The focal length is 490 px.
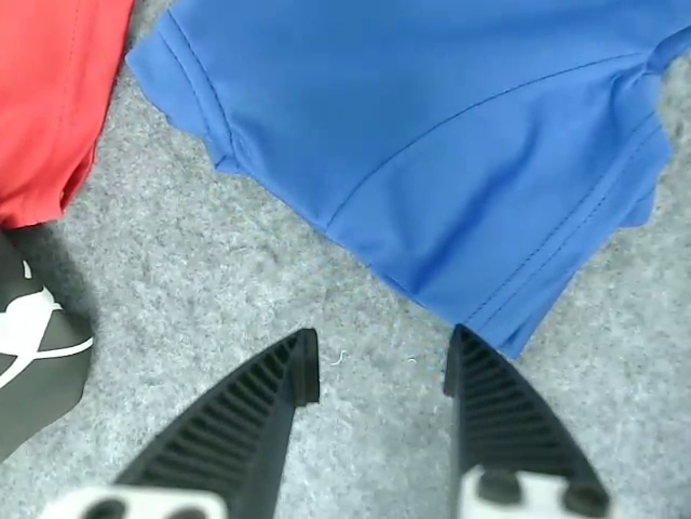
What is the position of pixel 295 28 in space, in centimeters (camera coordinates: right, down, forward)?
(-1.9, -9.2, 19.4)

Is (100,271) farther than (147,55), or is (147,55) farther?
(100,271)

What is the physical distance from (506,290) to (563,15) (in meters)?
0.11

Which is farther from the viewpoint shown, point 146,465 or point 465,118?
point 465,118

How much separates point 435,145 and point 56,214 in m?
0.16

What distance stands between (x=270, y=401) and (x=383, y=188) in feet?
0.40

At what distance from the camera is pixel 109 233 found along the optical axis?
8.82 inches

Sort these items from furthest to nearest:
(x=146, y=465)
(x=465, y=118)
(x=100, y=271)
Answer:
1. (x=100, y=271)
2. (x=465, y=118)
3. (x=146, y=465)

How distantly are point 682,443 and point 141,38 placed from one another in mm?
305

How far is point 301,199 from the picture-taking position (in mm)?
206

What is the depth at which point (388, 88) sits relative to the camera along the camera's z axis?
0.648ft

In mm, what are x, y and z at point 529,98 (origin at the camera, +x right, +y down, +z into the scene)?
(74, -65, 196)

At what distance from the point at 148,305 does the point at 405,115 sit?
14.5cm

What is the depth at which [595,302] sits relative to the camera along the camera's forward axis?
218 mm

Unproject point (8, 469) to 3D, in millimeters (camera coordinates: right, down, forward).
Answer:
(-173, 107, 249)

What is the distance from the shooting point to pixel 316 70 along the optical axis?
0.20 m

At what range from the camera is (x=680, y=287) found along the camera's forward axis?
215mm

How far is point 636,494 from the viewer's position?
0.23 metres

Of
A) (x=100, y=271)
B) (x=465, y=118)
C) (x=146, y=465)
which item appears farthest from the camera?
(x=100, y=271)

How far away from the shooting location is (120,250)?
0.23 m

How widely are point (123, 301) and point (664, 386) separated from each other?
0.25 m

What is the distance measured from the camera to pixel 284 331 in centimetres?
22.8
